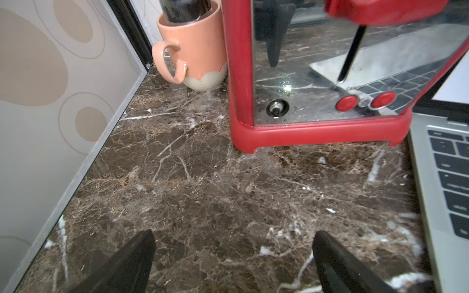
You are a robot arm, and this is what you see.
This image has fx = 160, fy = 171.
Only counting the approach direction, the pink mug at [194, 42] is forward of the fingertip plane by 0.18 m.
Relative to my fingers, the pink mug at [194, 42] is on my left.
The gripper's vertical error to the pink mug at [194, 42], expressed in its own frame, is 0.10 m up.
